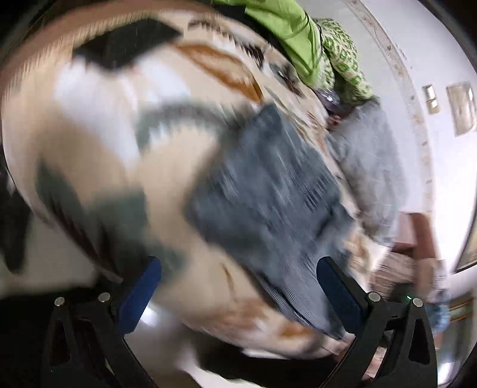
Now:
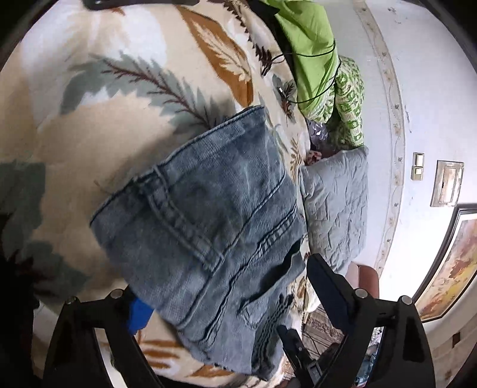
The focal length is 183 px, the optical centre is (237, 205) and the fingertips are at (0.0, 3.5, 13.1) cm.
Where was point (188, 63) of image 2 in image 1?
[206, 89]
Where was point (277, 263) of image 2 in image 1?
[321, 214]
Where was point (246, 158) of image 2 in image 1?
[273, 143]
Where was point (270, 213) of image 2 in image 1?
[306, 179]
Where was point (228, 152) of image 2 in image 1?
[261, 143]
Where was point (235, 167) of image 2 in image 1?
[268, 151]
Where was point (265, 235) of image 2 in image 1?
[308, 196]
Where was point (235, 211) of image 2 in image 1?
[279, 183]
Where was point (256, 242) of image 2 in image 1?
[302, 202]
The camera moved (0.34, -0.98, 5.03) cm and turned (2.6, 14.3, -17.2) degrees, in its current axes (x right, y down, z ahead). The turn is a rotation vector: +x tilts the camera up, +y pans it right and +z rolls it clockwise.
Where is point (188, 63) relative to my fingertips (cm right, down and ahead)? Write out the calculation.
In image 1: (206, 89)
Lens distortion: too large to triangulate
Estimated depth ~ 11.7 cm
Right of the camera ~ -4.2 cm
Down from the camera ~ -12.0 cm
From the fingertips = (right, down, depth) - fingertips = (-4.2, -12.0, 11.7) - (0.0, 3.5, 13.1) = (-4.2, -15.5, -1.4) cm
Between the fingers? no
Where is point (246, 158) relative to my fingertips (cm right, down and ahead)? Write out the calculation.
In image 1: (273, 143)
Lens distortion: small
Corrected for the turn = (273, 143) rotated by (-2.6, -14.3, 17.2) degrees = (242, 160)
Parallax in x = 242 - 246 = -4 px, too small to triangulate
Estimated depth ~ 12.8 cm
Right of the camera = (x - centre x) * depth / focal length = (246 - 237) * 12.8 / 183 = 0.6 cm
Down from the camera = (y - centre y) * depth / focal length = (158 - 205) * 12.8 / 183 = -3.3 cm
From the fingertips = (right, down, depth) - fingertips = (0.6, -3.3, 12.8) - (0.0, 3.5, 13.1) = (0.6, -6.8, -0.3) cm
Between the fingers? no
